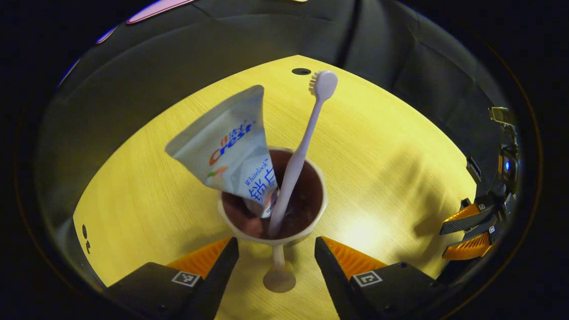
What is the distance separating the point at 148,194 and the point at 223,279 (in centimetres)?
23.5

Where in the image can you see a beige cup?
[272, 237]

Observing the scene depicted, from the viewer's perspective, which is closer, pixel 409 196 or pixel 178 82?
pixel 409 196

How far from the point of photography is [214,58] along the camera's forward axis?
0.917 feet

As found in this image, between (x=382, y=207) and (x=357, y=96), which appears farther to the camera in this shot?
(x=357, y=96)

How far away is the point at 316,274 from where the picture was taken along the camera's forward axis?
0.513 ft

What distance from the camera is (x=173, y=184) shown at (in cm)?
21.7

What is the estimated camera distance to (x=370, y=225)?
18.9 cm

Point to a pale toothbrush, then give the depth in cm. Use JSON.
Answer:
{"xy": [297, 163], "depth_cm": 12.2}

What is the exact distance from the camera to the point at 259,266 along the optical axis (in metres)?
0.162

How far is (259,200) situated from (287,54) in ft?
1.707

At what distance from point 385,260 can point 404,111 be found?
0.394 meters

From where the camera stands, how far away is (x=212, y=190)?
0.215 meters

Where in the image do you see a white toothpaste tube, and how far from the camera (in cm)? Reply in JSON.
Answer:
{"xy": [230, 141], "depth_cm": 7.4}

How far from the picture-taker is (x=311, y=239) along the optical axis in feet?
0.598

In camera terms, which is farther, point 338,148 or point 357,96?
point 357,96

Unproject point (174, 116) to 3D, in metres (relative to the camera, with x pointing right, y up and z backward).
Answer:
(-0.253, 0.122, -0.301)

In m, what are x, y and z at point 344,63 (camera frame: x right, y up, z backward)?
(0.263, 0.479, -0.546)

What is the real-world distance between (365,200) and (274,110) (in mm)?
238

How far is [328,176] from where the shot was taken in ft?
0.750
